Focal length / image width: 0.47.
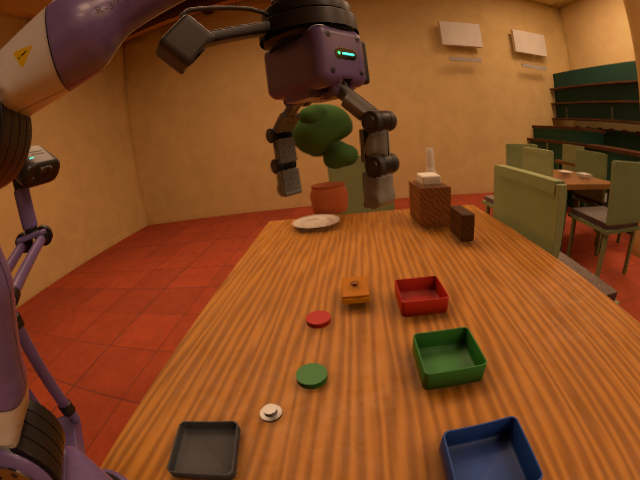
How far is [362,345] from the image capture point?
1.869 ft

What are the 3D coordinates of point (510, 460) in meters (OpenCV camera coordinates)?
(0.251, 0.290, 0.268)

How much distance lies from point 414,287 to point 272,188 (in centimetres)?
480.9

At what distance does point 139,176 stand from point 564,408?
665.6cm

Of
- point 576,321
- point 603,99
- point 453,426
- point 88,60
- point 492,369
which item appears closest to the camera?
point 88,60

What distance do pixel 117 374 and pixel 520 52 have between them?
7.04 metres

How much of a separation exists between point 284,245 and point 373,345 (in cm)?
68.7

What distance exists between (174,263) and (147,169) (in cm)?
308.3

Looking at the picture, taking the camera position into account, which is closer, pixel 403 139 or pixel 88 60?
pixel 88 60

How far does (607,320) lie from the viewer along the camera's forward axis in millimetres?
450

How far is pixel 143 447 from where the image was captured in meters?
0.34

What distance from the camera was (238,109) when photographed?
15.899 feet

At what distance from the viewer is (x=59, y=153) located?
326.3 centimetres

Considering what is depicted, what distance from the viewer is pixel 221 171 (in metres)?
5.24

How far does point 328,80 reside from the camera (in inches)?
6.38

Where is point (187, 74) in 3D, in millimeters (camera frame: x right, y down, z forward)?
(-2439, -3047, 4640)

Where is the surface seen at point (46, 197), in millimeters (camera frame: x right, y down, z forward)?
(-3907, -607, 3054)

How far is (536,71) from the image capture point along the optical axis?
4.14 meters

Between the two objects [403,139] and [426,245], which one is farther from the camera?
[403,139]

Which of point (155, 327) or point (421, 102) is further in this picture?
point (421, 102)

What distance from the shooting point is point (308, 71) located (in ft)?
0.53

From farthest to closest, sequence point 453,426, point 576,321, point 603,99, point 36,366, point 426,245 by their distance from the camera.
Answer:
point 603,99 > point 426,245 > point 576,321 > point 453,426 > point 36,366

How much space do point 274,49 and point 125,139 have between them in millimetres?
6366
